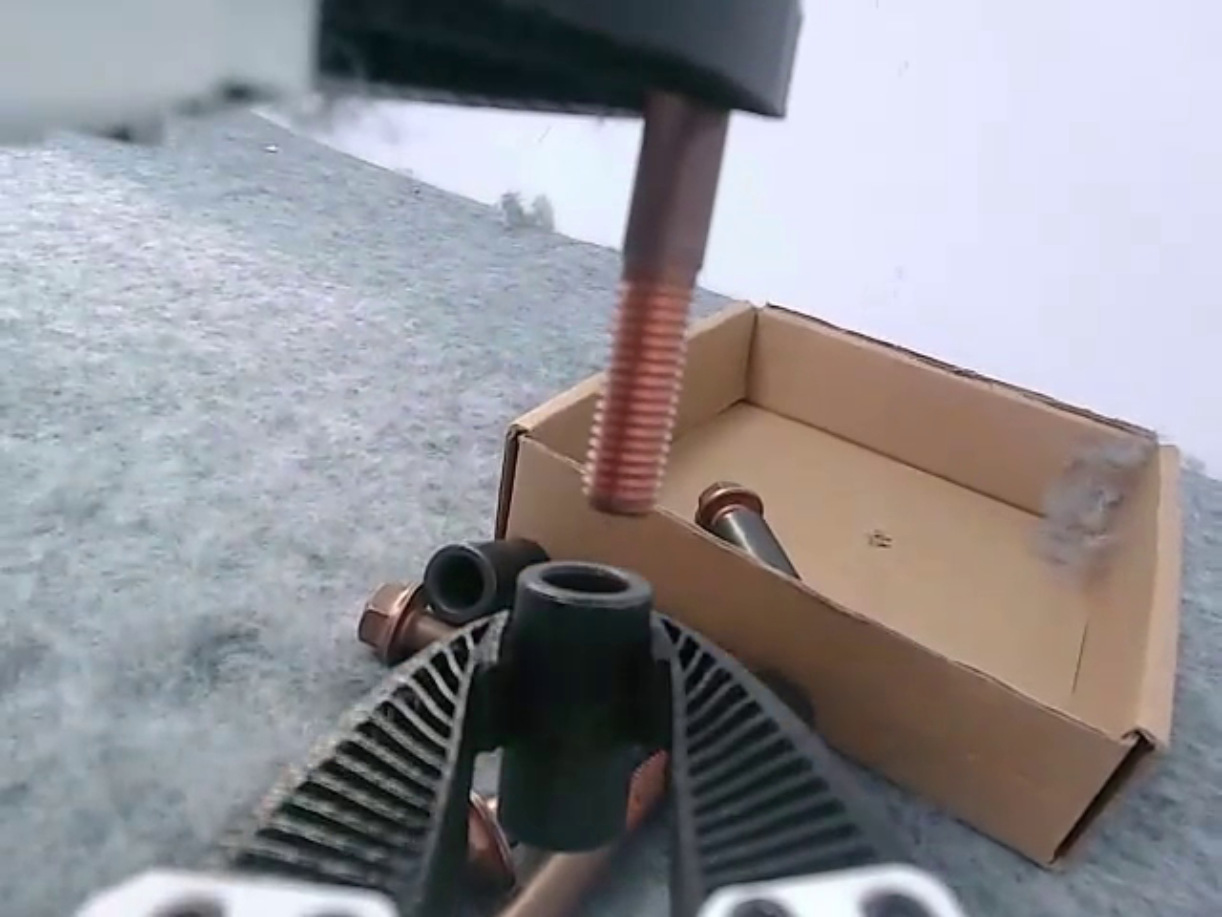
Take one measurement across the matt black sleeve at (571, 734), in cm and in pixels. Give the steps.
Physical span ≈ 3.9 cm
Edges: (545, 847), (611, 568)
Span in pixels = sqrt((611 - 545)^2 + (847 - 568)^2) = 287 px
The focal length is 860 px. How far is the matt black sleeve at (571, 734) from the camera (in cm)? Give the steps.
Depth = focal length * physical span / span in pixels = 860 * 3.9 / 287 = 11.7 cm
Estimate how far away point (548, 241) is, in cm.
49.0
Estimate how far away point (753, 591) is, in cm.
19.3
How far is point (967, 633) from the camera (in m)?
0.244
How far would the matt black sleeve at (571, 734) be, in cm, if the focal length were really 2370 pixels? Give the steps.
Depth = focal length * physical span / span in pixels = 2370 * 3.9 / 287 = 32.2 cm
